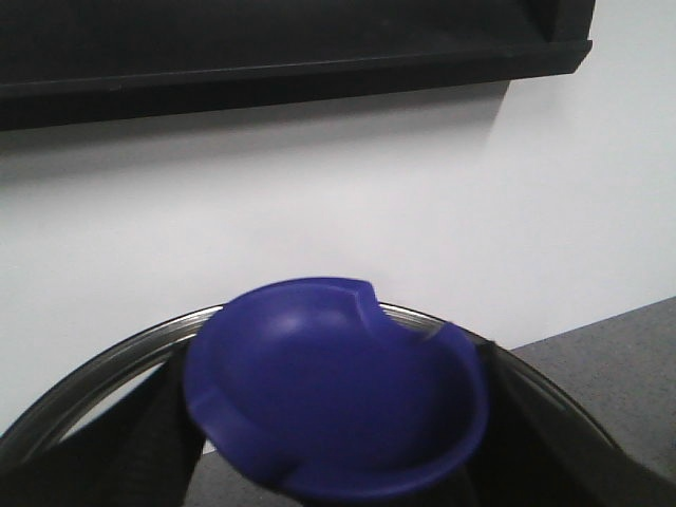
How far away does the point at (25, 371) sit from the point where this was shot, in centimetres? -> Somewhere near 36.5 centimetres.
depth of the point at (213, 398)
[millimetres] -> The point at (213, 398) sits about 94 millimetres away.
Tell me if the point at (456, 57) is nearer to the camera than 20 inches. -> Yes.
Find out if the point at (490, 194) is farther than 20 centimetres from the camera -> Yes.
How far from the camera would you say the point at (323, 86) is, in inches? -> It's 12.2 inches away.
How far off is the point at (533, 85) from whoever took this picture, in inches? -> That's 17.9 inches.
